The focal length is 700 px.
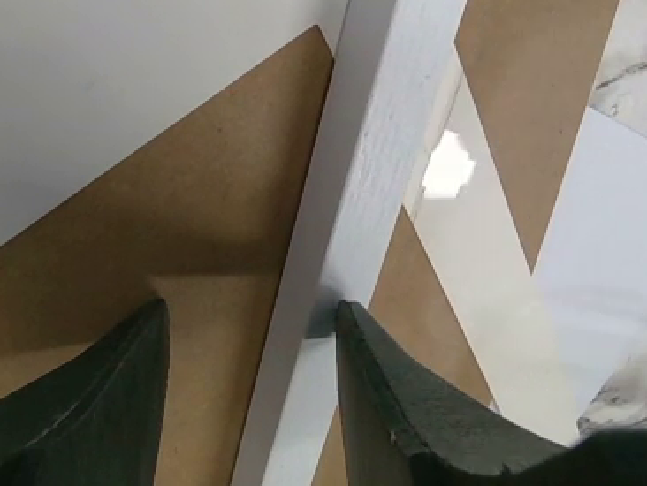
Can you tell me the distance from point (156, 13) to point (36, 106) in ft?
0.085

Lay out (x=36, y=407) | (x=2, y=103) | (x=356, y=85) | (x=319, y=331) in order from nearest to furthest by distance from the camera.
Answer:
(x=36, y=407) → (x=2, y=103) → (x=356, y=85) → (x=319, y=331)

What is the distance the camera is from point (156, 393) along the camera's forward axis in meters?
0.133

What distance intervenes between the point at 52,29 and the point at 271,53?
0.129 ft

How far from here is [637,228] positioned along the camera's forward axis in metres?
0.216

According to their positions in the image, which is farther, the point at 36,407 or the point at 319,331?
the point at 319,331

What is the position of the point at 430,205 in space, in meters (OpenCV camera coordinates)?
(0.025, -0.009, 0.168)

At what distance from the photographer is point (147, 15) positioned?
4.51 inches

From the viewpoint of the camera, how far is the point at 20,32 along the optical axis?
0.351ft

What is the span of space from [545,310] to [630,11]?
0.295ft

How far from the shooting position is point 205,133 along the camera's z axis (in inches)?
5.16

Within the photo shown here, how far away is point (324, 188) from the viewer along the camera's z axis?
142mm

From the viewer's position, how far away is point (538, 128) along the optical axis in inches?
6.76

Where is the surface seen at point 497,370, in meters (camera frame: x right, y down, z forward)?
(0.054, 0.039, 0.219)

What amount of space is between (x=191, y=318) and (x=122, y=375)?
4.9 cm

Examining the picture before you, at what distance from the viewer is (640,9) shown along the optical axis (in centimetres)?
16.9

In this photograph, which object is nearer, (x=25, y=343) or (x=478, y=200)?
(x=25, y=343)

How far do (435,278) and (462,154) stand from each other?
0.036 meters

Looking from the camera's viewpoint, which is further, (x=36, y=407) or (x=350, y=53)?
(x=350, y=53)

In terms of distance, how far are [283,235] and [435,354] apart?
0.232 feet

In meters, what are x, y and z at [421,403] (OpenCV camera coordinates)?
(0.012, 0.021, 0.090)

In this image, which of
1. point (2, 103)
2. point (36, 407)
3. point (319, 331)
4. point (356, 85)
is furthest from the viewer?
point (319, 331)

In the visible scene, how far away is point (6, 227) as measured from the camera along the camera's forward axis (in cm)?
12.3
